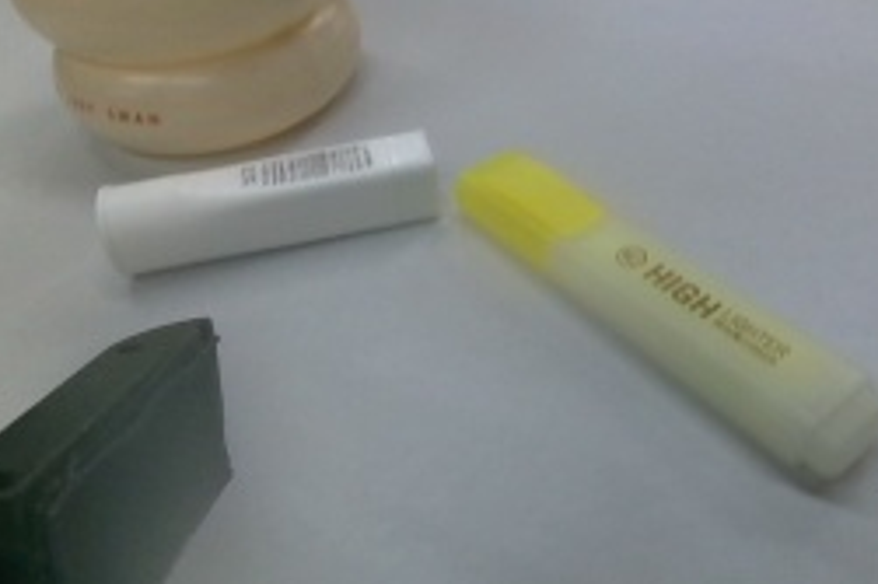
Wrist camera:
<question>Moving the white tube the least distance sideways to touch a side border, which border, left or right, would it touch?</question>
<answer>left</answer>
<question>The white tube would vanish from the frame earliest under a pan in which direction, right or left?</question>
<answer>right</answer>
